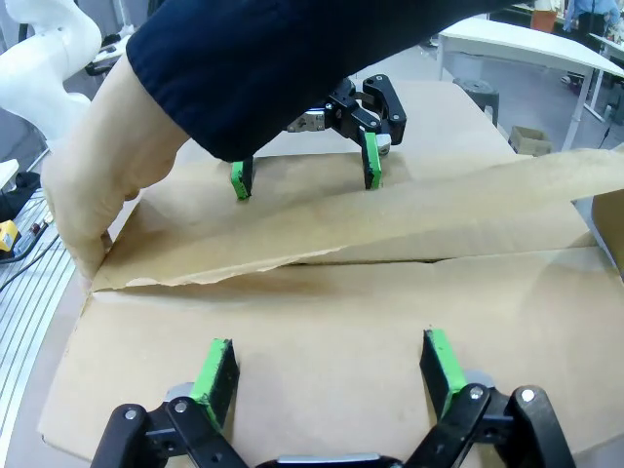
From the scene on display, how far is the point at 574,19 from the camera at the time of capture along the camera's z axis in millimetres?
2651

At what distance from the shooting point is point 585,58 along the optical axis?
1.07 meters

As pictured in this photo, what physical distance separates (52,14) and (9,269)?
517 mm

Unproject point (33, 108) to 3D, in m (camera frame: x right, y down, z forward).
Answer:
(-0.447, -0.212, 0.411)

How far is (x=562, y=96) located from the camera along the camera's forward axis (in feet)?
9.13

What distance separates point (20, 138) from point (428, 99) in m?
3.40

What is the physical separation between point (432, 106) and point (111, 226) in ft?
1.80

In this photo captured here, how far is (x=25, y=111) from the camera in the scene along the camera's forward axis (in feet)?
1.34

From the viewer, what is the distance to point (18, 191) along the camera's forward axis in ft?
2.84

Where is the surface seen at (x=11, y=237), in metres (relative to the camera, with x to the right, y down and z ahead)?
(-0.655, -0.008, 0.569)

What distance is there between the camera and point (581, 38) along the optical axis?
2.71 metres

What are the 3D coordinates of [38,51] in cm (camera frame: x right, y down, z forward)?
(-43.8, -30.3, 38.1)

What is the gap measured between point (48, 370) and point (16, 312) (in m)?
0.36

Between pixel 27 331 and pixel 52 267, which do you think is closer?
pixel 27 331

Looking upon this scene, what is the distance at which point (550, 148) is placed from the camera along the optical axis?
1.84m

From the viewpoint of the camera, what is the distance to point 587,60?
1.04m

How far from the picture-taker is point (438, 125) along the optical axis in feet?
1.73

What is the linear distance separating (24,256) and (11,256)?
0.05m

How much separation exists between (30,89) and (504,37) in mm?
1547

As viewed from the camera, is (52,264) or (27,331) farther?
(52,264)
